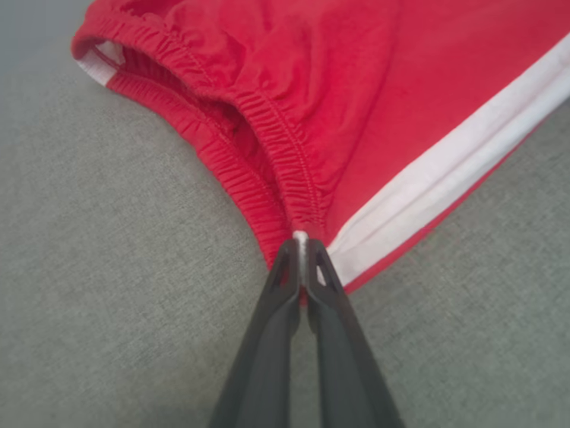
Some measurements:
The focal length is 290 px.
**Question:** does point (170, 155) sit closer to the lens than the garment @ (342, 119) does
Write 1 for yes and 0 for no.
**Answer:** 0

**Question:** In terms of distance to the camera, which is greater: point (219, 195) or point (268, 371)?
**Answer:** point (219, 195)

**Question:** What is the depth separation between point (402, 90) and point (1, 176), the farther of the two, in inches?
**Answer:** 1.6 inches

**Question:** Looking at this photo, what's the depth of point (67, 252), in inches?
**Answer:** 5.9 inches

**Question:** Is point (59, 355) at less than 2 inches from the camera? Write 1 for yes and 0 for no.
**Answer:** 0

